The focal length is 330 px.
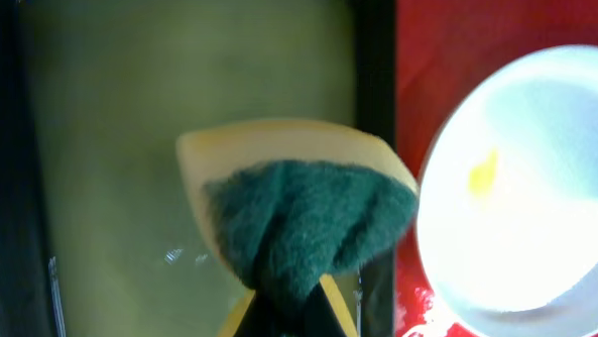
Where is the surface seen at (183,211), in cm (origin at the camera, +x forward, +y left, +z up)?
(18.5, 6.6, -2.5)

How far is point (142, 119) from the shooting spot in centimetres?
17.7

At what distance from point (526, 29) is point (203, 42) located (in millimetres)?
200

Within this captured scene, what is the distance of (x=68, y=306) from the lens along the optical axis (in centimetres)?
17.9

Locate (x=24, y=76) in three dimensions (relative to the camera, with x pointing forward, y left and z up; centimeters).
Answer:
(16.2, 13.9, 4.7)

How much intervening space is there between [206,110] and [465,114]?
0.156m

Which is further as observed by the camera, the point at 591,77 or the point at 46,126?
the point at 591,77

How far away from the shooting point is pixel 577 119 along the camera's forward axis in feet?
0.708

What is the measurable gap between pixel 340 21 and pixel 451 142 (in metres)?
0.099

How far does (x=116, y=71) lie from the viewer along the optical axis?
0.563 feet

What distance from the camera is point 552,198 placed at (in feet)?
0.726

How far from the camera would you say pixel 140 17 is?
170 millimetres

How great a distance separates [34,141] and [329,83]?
0.161 m

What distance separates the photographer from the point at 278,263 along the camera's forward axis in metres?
0.073

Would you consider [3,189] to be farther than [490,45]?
No

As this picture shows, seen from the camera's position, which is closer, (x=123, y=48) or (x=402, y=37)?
(x=123, y=48)

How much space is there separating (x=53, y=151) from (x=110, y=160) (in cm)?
2.8

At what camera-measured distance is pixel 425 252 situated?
0.675 ft

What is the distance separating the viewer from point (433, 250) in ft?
0.689

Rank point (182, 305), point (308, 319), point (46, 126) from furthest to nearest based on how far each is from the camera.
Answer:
point (182, 305)
point (46, 126)
point (308, 319)

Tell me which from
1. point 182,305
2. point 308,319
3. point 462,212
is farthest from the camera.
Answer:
point 462,212

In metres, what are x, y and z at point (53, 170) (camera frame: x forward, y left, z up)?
(0.171, 0.131, -0.001)

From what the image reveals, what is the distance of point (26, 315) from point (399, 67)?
0.239 m
